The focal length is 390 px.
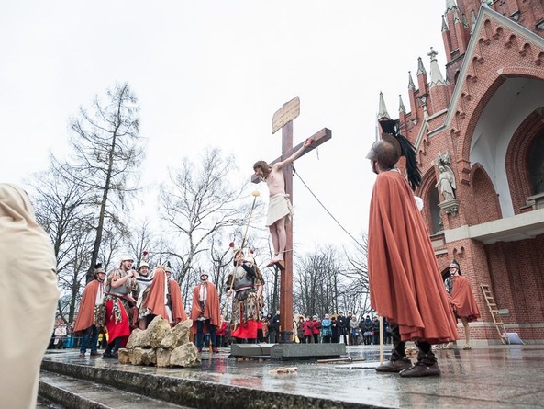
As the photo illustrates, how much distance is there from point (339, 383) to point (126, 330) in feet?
22.6

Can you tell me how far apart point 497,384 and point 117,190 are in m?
19.4

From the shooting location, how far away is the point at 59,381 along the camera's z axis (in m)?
5.36

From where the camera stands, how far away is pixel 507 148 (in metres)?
17.2

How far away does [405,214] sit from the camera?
3395mm

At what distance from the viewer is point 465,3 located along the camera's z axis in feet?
66.8

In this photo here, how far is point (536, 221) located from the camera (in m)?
13.4

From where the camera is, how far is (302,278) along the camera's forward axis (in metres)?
50.7

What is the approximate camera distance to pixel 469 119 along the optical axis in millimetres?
16303

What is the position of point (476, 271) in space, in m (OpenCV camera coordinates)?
(7.98, 2.61, 15.03)

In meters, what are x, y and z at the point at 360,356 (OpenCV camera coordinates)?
(1.61, 2.73, 6.95)

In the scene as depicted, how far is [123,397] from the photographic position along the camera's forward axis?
3.60 meters

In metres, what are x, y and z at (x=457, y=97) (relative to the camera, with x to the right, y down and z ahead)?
(8.09, -4.64, 16.82)

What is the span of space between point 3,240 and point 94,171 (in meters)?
18.4

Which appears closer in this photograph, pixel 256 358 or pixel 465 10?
pixel 256 358

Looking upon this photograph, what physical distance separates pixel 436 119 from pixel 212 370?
17.2 metres

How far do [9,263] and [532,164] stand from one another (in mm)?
19462

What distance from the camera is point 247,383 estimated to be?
9.14ft

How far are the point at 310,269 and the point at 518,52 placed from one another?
129ft

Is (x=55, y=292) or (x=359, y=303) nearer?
(x=55, y=292)

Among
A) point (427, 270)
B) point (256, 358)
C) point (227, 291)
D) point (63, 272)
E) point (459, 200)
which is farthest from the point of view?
point (63, 272)

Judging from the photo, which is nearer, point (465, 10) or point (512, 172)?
point (512, 172)

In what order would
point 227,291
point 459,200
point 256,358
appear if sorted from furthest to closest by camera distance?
point 459,200 → point 227,291 → point 256,358
